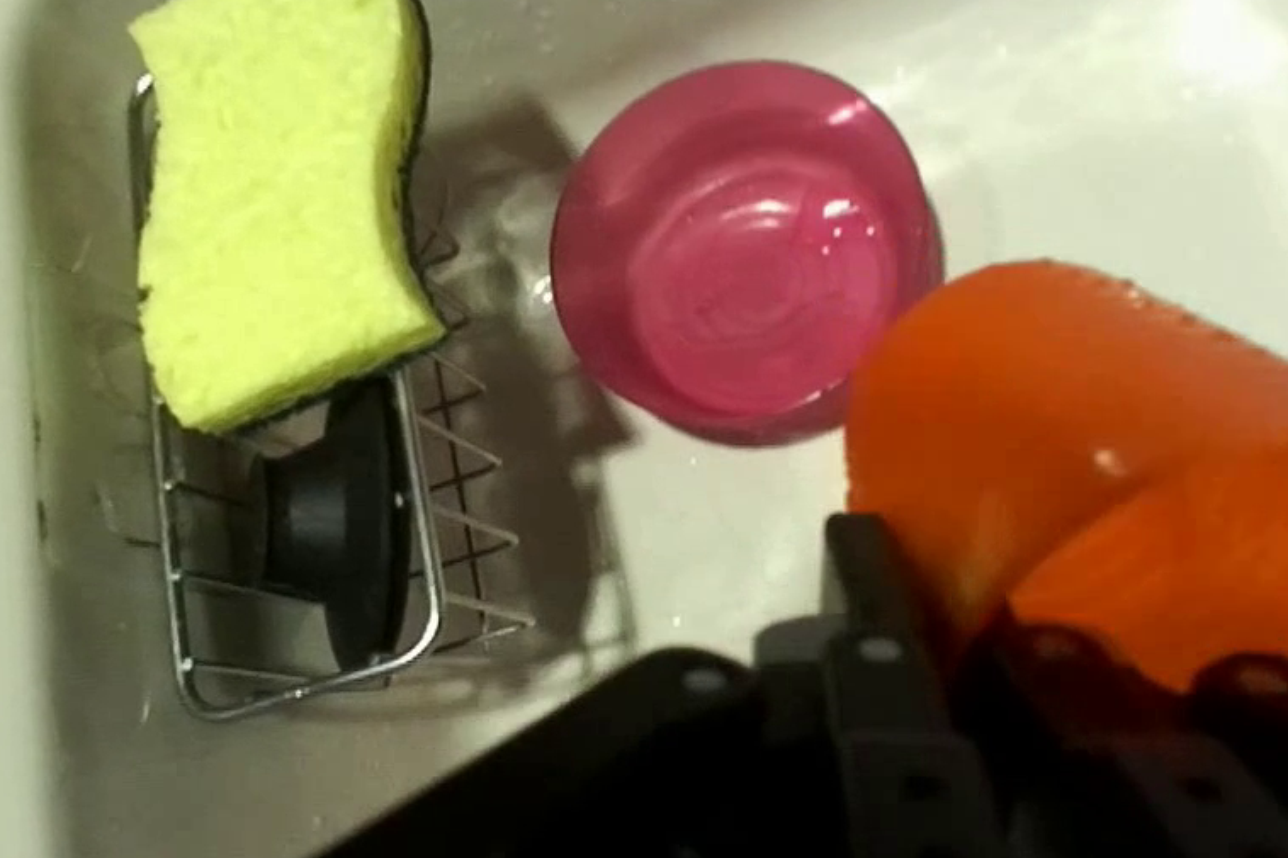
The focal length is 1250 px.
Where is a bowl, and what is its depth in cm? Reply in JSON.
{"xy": [751, 252], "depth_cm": 43.0}
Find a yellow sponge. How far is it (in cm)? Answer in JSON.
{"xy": [279, 177], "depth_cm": 29.5}
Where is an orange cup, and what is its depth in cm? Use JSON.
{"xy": [1096, 398], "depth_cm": 14.7}
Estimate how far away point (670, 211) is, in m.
0.44
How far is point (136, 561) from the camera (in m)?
0.30
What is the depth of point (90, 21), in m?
0.33
